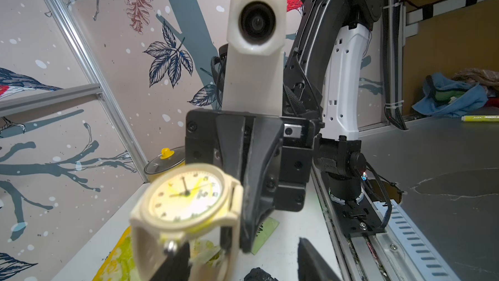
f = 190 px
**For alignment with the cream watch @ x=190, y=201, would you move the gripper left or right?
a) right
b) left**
b

